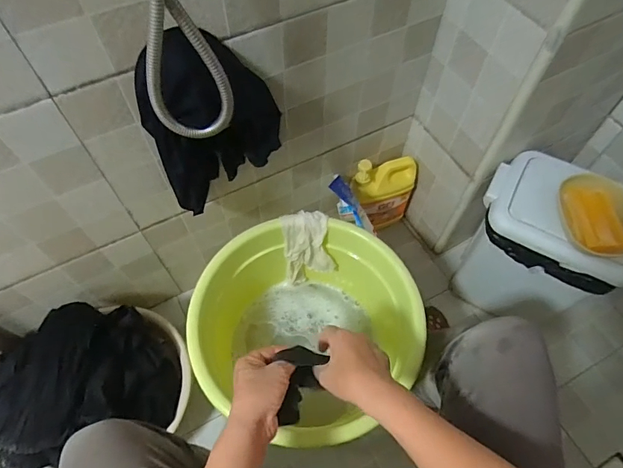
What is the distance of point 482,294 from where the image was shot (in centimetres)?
90.7

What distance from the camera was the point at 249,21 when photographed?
0.552 metres

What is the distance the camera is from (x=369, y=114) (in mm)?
855

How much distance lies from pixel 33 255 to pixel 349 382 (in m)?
0.565

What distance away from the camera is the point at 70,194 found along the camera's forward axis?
62.6 cm

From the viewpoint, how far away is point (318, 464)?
0.807 metres

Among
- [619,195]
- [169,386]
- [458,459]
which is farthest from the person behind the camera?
[169,386]

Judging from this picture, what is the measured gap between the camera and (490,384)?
1.592 feet

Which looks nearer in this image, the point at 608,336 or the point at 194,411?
the point at 194,411

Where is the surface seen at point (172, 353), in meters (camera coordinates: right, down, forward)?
(-0.270, 0.233, 0.795)

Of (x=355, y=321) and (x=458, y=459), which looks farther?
(x=355, y=321)

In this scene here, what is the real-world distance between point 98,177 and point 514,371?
61.9 cm

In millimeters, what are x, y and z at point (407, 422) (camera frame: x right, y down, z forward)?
(95, 187, 406)

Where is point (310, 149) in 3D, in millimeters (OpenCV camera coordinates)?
(-3, -165, 829)

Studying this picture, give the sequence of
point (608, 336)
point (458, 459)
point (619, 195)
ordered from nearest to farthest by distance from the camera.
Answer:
point (458, 459), point (619, 195), point (608, 336)

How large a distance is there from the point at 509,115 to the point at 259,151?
0.410 meters

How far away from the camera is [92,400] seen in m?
0.667

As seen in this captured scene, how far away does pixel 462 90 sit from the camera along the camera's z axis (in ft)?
2.495

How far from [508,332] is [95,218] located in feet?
2.081

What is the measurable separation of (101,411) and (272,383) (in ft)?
1.314

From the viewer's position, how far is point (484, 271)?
2.802 ft

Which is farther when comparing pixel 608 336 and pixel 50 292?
pixel 608 336

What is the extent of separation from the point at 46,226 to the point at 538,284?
872 millimetres
